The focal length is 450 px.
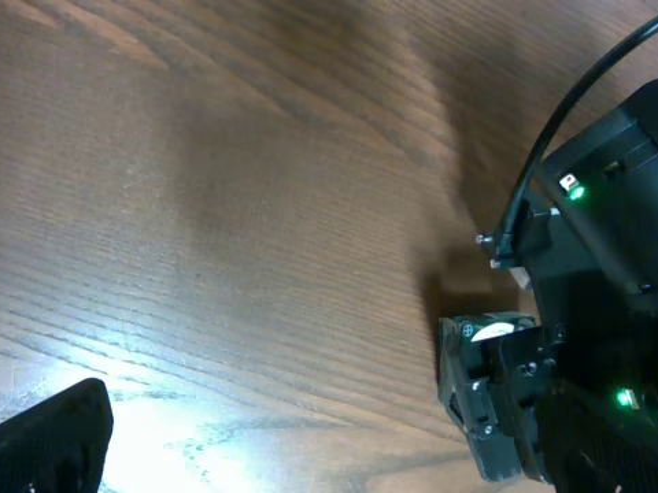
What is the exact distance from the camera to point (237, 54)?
0.876 ft

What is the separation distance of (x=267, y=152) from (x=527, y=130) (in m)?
0.196

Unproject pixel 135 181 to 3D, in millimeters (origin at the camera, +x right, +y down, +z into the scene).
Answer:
(-110, -37, 250)

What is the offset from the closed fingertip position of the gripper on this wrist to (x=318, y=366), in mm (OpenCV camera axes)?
(-4, 43, 189)

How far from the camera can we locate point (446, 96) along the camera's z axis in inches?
12.26

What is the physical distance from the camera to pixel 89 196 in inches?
9.54

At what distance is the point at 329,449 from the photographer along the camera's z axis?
0.287 metres

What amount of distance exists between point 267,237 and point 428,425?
171mm

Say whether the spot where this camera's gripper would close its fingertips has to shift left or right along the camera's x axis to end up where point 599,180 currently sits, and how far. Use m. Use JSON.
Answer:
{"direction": "right", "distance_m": 0.083}

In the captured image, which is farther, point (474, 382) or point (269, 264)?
point (269, 264)

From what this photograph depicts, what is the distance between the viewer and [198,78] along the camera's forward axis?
260 mm

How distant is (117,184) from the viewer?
0.246 metres

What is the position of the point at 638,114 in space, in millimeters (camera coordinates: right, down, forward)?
(85, -36, 123)

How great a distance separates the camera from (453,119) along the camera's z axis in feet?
1.028

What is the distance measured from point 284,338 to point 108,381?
0.335 ft

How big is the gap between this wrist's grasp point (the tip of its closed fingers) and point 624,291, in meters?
0.107

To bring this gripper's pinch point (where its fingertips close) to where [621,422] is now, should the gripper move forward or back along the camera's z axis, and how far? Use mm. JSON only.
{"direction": "back", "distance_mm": 23}

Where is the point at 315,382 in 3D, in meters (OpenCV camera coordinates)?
(-0.009, 0.087, 0.283)

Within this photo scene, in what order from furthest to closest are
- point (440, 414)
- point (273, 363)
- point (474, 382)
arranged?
point (440, 414) > point (273, 363) > point (474, 382)

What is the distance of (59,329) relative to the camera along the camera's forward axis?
0.237 metres

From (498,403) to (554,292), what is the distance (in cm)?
6.0

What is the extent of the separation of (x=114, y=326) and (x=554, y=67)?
1.171 ft

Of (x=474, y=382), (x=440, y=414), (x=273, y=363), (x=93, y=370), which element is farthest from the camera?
(x=440, y=414)

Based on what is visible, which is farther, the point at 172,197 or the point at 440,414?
the point at 440,414

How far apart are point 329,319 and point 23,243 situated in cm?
17.9

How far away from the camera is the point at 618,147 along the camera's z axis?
0.128 meters
